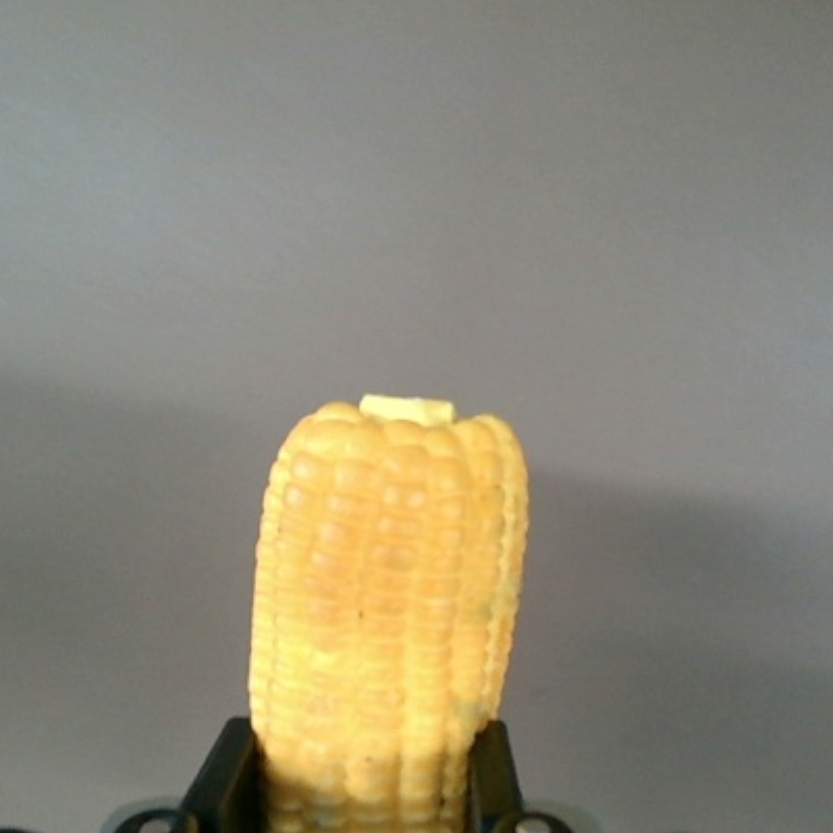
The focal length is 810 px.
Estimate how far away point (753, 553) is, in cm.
33.1
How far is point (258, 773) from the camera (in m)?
0.148
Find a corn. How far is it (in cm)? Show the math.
Pixel: (397, 497)
Edges: (249, 679), (502, 693)
Size in pixels = √((502 - 249)² + (693 - 679)²) = 253 px
Real size ≈ 4.7 cm
Distance = focal length · real size / size in pixels = 810 · 4.7 / 253 = 15.0 cm
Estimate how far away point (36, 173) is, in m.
0.313
